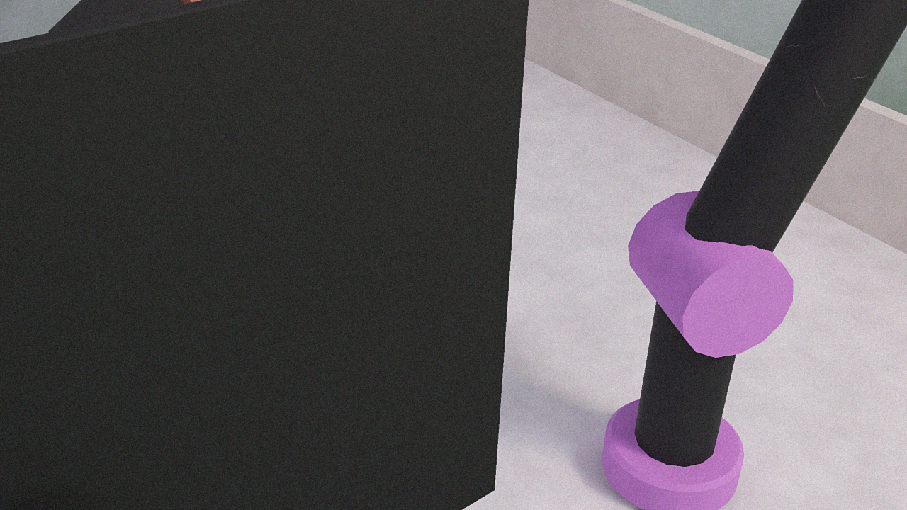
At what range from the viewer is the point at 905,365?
3.082 ft

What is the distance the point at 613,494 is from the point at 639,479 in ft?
0.12

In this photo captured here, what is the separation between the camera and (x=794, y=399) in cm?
89.5

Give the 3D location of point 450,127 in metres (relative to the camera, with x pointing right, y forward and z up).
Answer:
(-0.001, 0.462, 0.057)

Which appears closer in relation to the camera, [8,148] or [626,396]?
[8,148]

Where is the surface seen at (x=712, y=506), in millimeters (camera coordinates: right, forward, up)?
(194, 772, -189)

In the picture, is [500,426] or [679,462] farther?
[500,426]

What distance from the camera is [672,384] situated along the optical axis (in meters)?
0.74

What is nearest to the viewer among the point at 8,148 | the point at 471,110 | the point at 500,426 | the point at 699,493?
the point at 8,148

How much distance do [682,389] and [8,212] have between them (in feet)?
1.68

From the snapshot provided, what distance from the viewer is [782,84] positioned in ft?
2.08

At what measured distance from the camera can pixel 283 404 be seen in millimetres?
473

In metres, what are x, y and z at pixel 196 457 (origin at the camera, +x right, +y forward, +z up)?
(-0.113, 0.452, -0.089)

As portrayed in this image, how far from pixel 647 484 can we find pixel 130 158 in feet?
1.70

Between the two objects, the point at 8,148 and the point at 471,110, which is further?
the point at 471,110

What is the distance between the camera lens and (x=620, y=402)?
0.89m

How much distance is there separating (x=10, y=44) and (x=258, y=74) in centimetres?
8.9

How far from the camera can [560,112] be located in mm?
1371

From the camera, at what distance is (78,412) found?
400 millimetres

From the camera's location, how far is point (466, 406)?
56.7 centimetres

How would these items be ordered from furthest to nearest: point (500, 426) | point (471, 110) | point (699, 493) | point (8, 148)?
point (500, 426), point (699, 493), point (471, 110), point (8, 148)

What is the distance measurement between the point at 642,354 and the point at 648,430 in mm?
175

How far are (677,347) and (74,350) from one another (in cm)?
44.9
